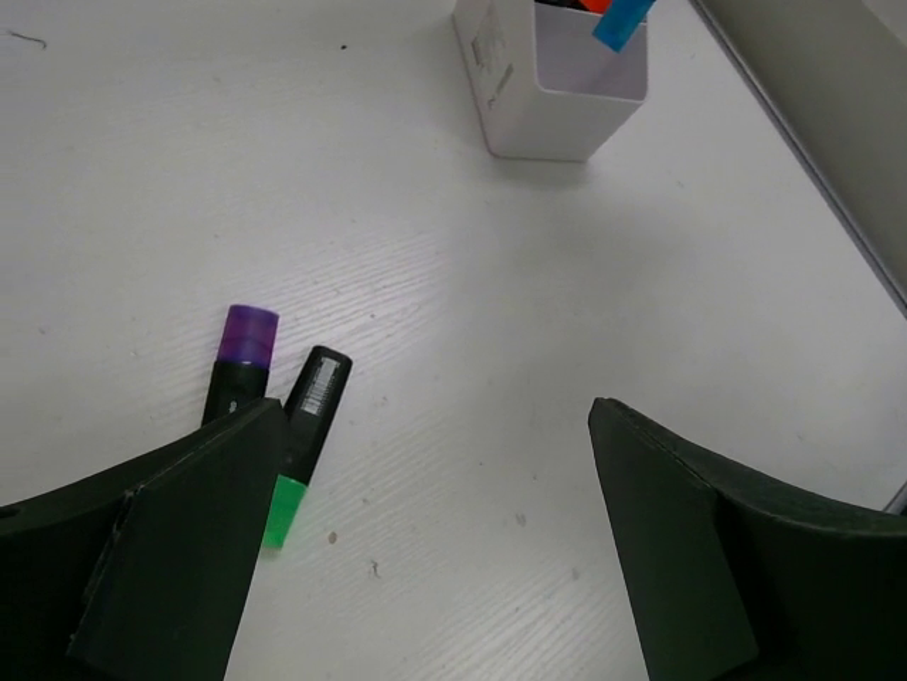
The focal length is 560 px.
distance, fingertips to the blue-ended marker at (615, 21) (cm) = 27.6
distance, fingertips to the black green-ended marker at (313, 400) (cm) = 15.6
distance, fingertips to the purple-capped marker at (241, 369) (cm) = 16.4
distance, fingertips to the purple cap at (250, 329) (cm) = 17.2
